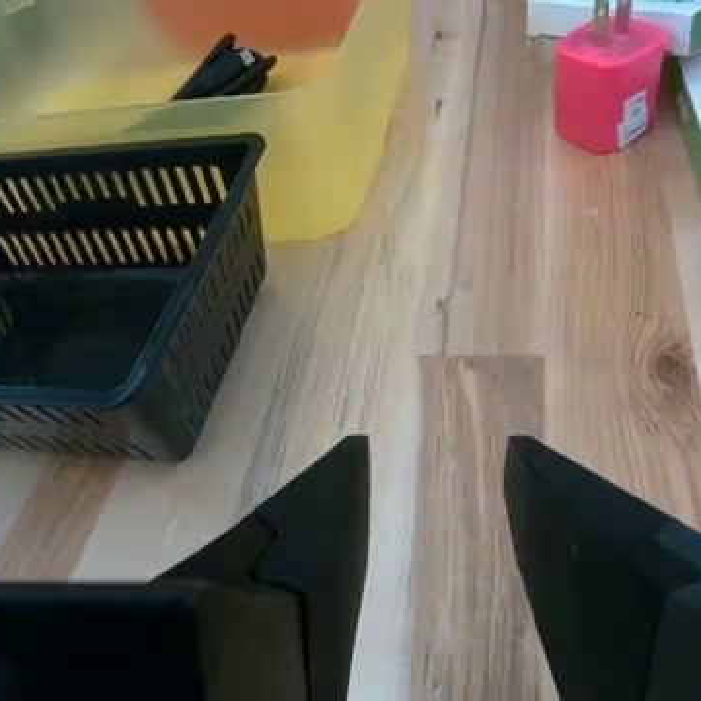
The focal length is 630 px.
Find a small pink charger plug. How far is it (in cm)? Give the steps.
Location: (606, 69)
Endpoints: (555, 76), (659, 76)
Apparent size = 659 − 555 = 104 px
True size ≈ 3.9 cm
Distance = focal length × true size / apparent size = 630 × 3.9 / 104 = 23.6 cm
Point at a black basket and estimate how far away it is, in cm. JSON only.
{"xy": [14, 314], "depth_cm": 25.8}
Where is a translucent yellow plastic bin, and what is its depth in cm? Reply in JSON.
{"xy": [18, 74], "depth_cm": 38.0}
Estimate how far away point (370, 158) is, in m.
0.271
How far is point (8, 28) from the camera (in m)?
0.374
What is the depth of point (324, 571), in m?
0.067
